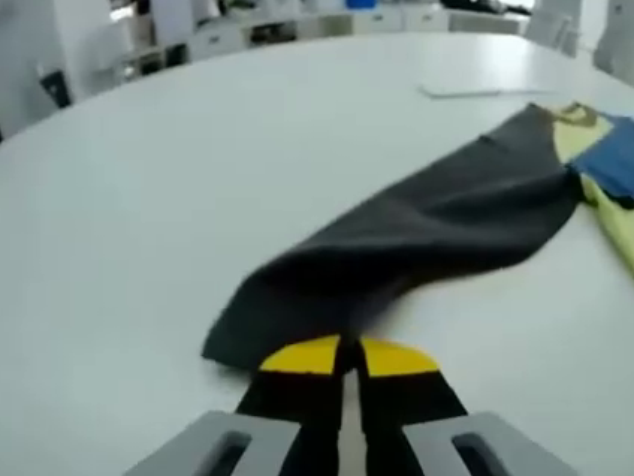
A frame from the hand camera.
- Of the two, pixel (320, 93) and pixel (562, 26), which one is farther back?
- I'd go with pixel (562, 26).
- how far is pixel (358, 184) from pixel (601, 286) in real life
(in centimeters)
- roughly 20.7 cm
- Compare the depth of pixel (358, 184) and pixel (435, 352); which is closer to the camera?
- Going with pixel (435, 352).
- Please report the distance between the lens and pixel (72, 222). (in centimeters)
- Its depth is about 27.9 cm.
